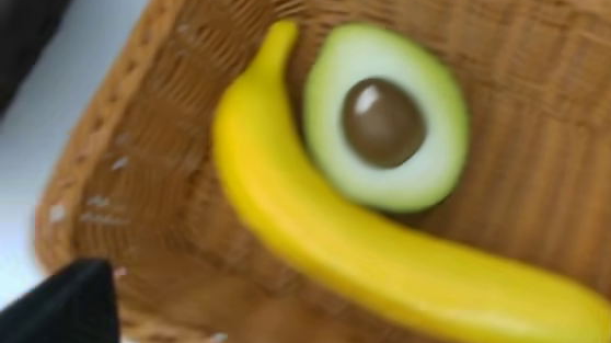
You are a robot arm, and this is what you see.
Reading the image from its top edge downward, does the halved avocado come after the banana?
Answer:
No.
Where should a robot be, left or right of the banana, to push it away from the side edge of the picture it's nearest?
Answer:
Right.
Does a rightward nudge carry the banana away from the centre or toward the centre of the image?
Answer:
Away from the centre.
